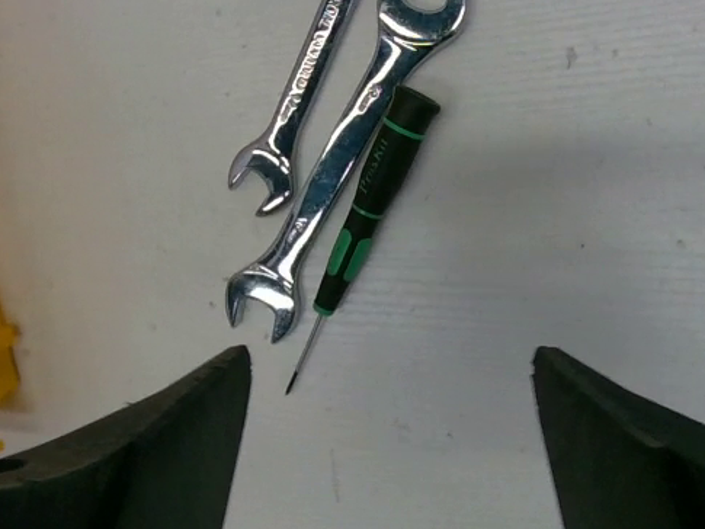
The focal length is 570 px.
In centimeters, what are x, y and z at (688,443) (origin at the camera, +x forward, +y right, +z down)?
(7.9, 4.9, 2.6)

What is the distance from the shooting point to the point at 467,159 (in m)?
0.216

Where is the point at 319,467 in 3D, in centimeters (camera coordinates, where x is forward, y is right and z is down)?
(27.3, -1.6, 9.7)

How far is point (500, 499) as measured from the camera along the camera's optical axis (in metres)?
0.245

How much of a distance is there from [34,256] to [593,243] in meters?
0.265

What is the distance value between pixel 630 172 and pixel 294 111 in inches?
5.12

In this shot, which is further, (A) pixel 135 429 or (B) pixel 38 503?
(A) pixel 135 429

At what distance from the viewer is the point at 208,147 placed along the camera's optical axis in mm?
251

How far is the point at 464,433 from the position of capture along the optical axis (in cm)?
24.4

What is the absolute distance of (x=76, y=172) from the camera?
0.276m

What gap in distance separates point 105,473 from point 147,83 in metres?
0.212

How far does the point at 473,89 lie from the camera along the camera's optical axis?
21.0 centimetres

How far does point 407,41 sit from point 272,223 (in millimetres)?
93

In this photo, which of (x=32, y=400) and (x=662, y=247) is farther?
(x=32, y=400)

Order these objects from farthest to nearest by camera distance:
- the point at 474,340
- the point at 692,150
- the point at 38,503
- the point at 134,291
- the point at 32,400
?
the point at 32,400 > the point at 134,291 > the point at 474,340 > the point at 692,150 > the point at 38,503

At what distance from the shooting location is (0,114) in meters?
0.283

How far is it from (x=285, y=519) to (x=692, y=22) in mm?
276

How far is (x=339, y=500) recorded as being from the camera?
0.898ft

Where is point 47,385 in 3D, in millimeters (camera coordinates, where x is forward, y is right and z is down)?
(317, -163, 65)

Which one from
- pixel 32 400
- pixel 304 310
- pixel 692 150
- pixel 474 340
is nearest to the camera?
pixel 692 150

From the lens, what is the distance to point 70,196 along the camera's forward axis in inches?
11.07

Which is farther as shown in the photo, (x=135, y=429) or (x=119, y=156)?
(x=119, y=156)

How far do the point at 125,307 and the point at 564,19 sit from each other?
0.231 meters
